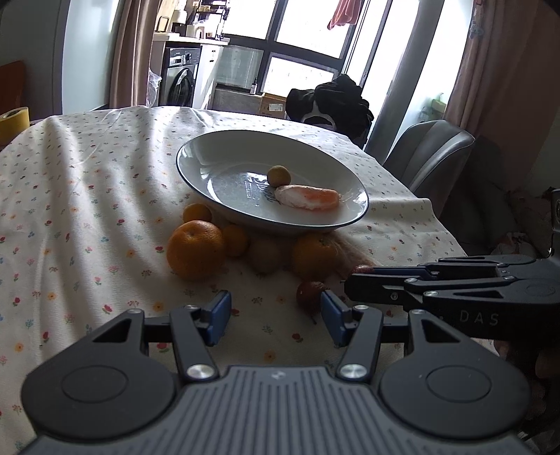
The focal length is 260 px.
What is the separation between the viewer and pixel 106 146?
0.973 ft

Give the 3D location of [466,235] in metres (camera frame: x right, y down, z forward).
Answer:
(1.034, 0.011, 1.147)

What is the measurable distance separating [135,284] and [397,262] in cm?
25.0

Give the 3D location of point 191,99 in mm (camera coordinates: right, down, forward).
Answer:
(-717, -1122, 1904)

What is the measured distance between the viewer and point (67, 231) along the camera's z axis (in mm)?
167

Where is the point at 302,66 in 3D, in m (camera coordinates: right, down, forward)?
(0.275, -1.808, 2.402)

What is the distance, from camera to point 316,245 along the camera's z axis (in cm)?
19.6

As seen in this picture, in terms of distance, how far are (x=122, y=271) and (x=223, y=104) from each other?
287.3cm

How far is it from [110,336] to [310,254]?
0.489ft

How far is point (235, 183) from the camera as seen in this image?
11.08 inches

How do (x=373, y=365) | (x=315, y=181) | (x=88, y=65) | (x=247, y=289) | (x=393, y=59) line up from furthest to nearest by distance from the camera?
(x=393, y=59) → (x=88, y=65) → (x=315, y=181) → (x=247, y=289) → (x=373, y=365)

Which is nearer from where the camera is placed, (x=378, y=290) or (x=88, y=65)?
(x=378, y=290)

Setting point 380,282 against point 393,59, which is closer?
point 380,282

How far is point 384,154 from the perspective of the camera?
4.232 feet

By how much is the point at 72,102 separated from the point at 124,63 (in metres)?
0.335

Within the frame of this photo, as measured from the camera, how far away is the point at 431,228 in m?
0.344

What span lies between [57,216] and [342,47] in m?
2.927

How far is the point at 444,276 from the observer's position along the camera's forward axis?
0.164 m

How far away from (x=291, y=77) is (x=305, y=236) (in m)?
2.871

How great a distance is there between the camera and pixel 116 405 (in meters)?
0.041

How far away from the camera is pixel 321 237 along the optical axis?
201mm

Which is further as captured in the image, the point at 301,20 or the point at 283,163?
the point at 301,20

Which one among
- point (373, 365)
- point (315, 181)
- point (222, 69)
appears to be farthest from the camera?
point (222, 69)
